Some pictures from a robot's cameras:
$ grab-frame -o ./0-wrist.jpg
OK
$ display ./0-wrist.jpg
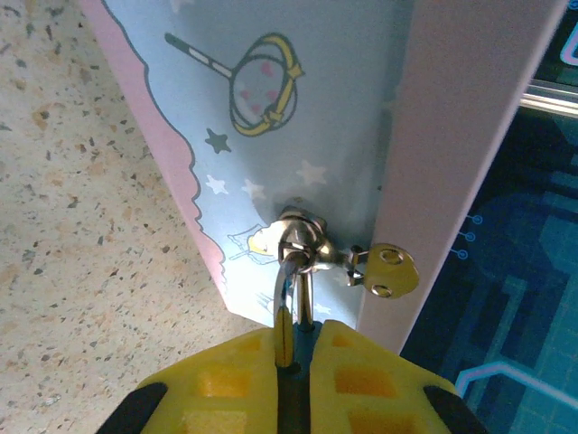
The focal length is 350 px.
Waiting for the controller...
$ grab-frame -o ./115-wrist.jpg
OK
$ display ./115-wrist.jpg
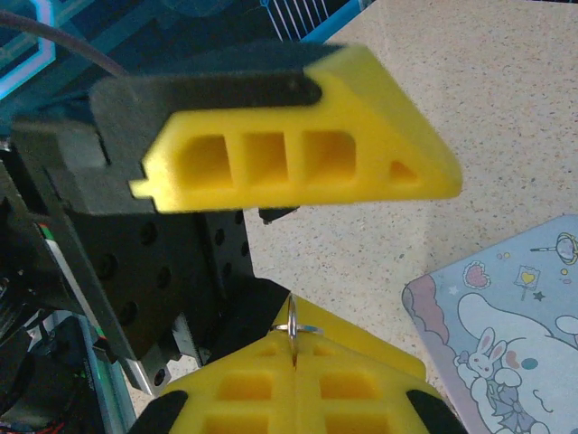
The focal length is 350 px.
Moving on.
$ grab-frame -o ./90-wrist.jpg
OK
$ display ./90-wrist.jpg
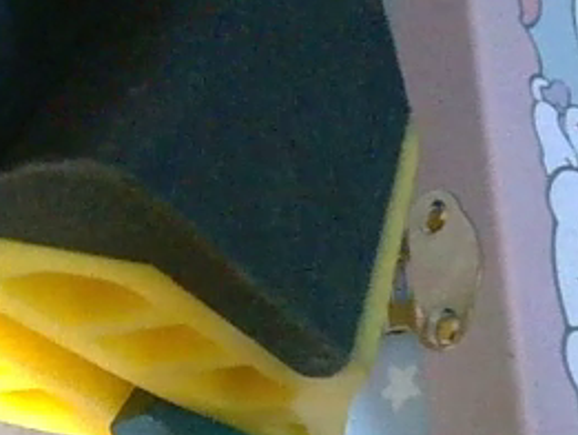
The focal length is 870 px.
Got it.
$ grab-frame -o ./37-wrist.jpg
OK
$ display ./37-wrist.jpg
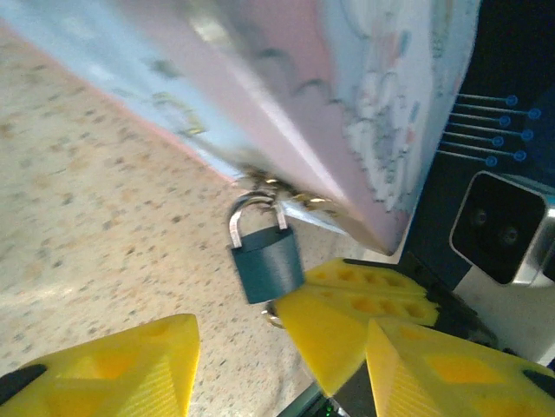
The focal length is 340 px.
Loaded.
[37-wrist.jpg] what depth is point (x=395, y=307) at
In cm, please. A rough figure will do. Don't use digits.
fourteen centimetres
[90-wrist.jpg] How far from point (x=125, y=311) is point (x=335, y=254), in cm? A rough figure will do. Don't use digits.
two centimetres
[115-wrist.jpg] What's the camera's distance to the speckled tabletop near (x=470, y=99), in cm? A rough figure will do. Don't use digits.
forty-two centimetres
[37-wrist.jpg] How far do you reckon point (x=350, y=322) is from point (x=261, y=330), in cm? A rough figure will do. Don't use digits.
thirteen centimetres
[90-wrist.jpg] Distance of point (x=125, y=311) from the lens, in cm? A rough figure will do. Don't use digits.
seven centimetres
